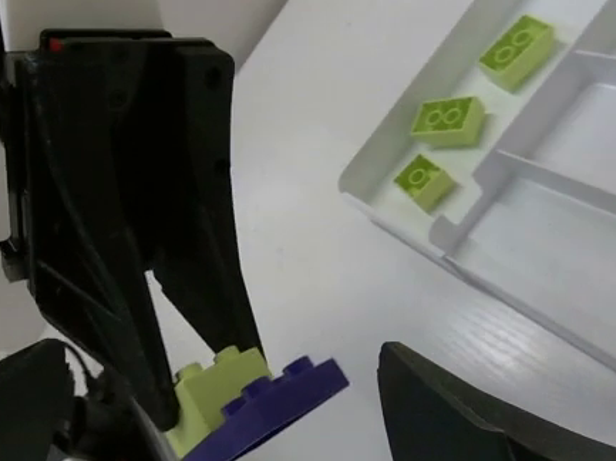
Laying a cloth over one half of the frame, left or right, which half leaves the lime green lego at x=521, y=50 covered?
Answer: right
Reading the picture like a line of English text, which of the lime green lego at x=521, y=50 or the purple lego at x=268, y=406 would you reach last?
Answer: the lime green lego
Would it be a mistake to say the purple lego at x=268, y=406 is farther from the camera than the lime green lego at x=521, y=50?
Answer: yes
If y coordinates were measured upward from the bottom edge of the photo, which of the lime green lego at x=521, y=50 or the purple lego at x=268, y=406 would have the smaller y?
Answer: the purple lego
